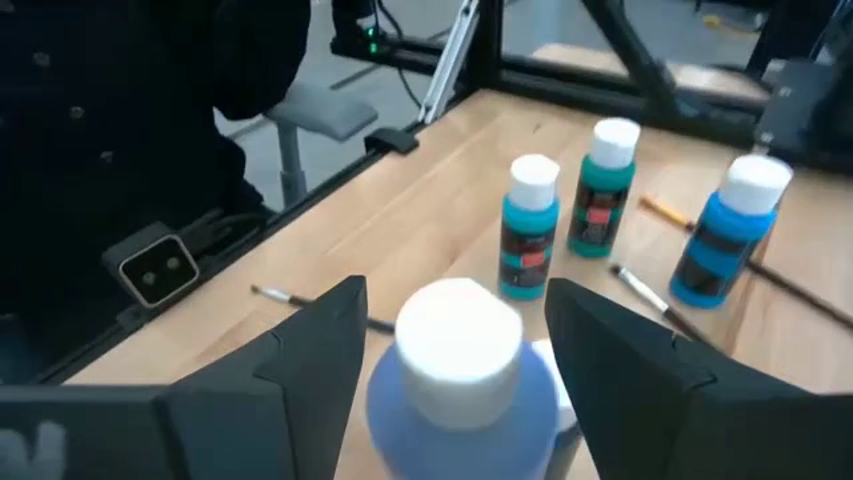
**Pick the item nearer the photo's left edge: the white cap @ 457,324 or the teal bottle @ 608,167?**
The white cap

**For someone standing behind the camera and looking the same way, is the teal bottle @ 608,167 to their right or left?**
Right

